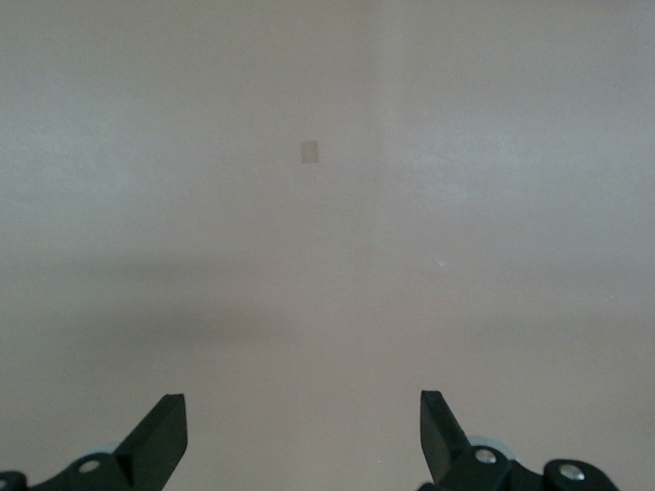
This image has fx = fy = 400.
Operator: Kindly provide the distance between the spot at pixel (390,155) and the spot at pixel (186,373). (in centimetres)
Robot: 43 cm.
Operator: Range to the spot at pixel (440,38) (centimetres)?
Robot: 53 cm.
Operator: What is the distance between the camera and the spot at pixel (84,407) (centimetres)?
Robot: 58 cm.
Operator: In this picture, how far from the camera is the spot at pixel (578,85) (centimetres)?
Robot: 55 cm.
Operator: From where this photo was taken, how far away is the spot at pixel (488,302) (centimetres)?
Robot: 58 cm.
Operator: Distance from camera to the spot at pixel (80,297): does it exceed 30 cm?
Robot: Yes.
